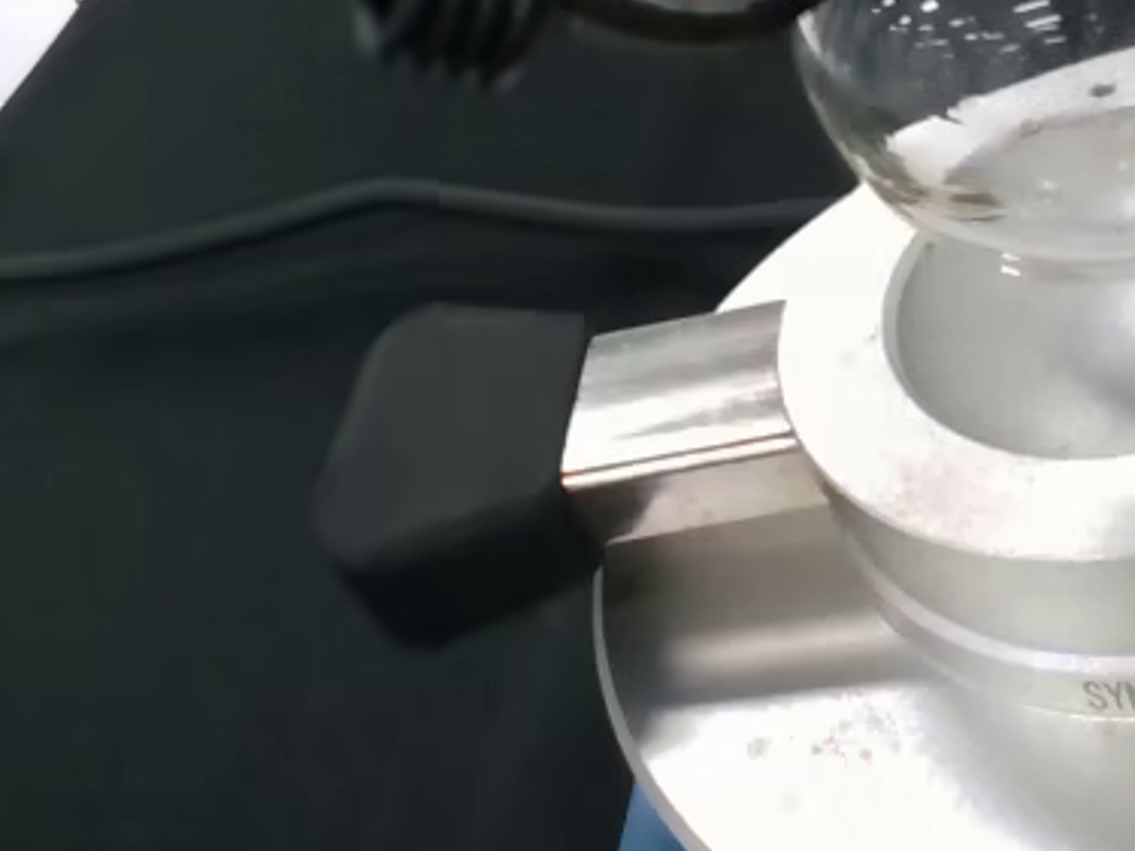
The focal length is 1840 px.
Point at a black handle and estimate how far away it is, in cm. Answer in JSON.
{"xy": [446, 519], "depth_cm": 21.0}
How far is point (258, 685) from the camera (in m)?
0.363
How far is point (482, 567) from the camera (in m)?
0.213
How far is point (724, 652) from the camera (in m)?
0.217
